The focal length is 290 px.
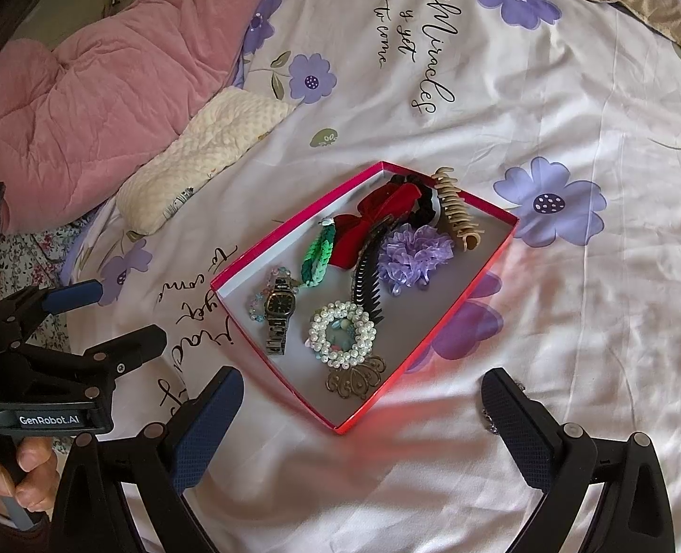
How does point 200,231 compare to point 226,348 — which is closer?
point 226,348

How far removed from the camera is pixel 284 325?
0.890ft

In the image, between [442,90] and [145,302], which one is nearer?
[145,302]

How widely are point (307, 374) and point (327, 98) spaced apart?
575mm

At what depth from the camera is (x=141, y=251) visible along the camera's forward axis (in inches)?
16.93

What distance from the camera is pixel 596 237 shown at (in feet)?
0.811

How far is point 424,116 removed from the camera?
1.396ft

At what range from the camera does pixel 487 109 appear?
0.371m

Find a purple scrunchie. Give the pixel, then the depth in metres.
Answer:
(415, 252), 0.272 metres

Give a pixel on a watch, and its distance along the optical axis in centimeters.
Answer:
(280,313), 27.5 centimeters

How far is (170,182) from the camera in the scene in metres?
0.473

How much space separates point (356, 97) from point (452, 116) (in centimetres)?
20.9

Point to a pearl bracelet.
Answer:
(342, 334)

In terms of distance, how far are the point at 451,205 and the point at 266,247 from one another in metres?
0.211

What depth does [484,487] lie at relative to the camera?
0.457ft

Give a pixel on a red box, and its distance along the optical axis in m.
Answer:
(278, 240), 0.342 m

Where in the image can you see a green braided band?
(316, 256)

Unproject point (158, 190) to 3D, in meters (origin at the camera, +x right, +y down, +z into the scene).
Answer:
(-0.347, -0.165, 0.459)

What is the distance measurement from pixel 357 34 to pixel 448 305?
1.757ft

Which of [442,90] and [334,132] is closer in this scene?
[442,90]

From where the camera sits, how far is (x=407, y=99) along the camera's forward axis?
0.443 metres

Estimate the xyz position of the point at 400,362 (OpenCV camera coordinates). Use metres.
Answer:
(0.048, 0.070, 0.227)
